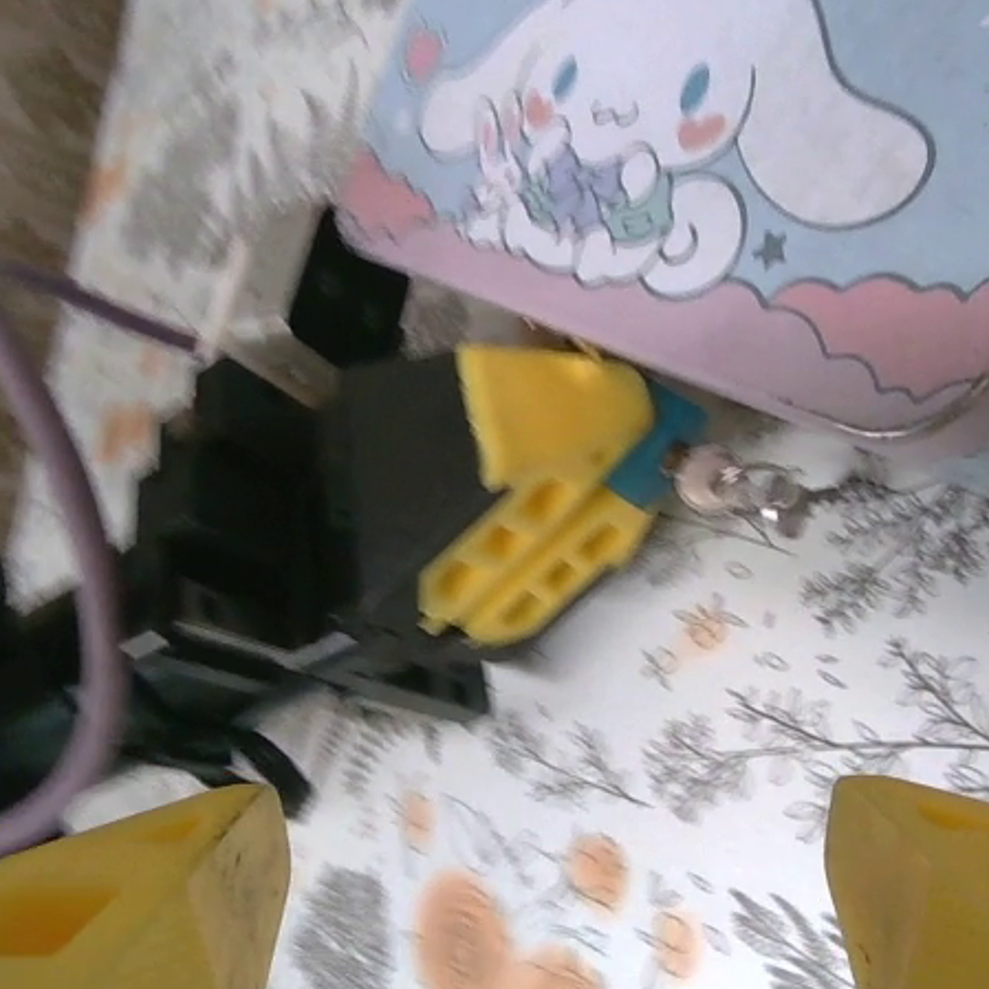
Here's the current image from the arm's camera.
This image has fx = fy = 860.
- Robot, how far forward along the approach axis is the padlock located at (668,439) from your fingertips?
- Looks like 9.5 cm.
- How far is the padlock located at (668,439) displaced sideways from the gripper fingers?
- That's 2.5 cm to the right.
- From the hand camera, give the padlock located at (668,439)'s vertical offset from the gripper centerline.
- Move 0.7 cm up.
